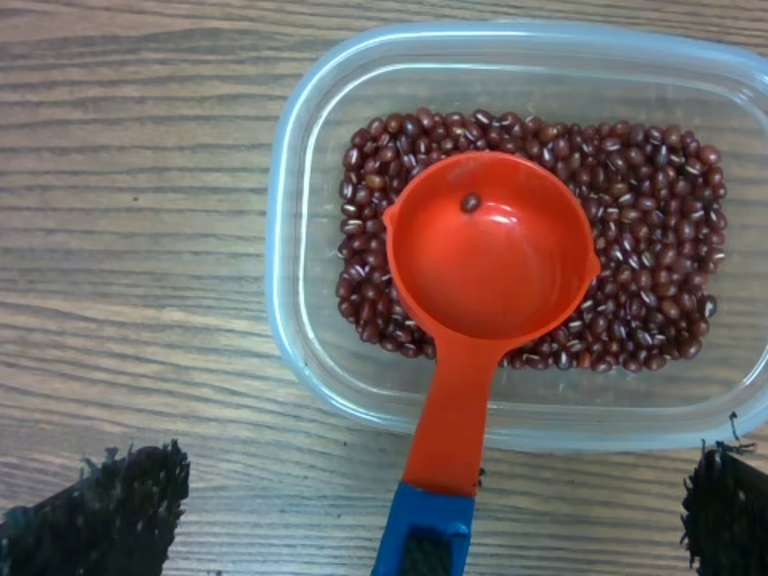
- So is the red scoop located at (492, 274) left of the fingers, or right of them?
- The answer is right.
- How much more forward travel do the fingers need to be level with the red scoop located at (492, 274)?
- 8.7 cm.
